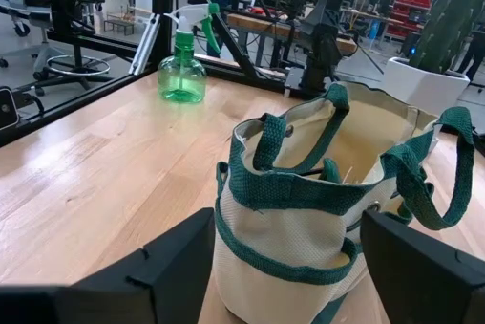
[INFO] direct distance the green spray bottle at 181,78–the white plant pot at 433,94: 16.5 in.
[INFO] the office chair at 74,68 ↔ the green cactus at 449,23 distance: 106.9 in.
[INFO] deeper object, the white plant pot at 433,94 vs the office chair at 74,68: The office chair.
